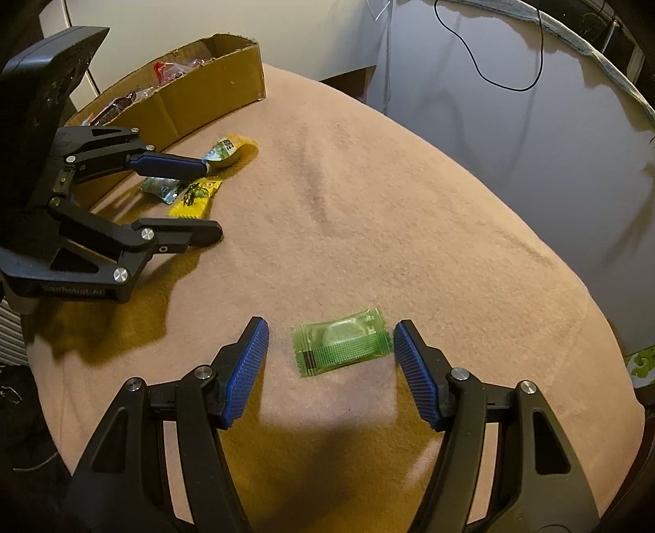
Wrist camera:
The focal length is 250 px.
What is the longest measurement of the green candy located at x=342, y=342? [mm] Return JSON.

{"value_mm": 46}

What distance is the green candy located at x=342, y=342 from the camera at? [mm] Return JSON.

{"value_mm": 115}

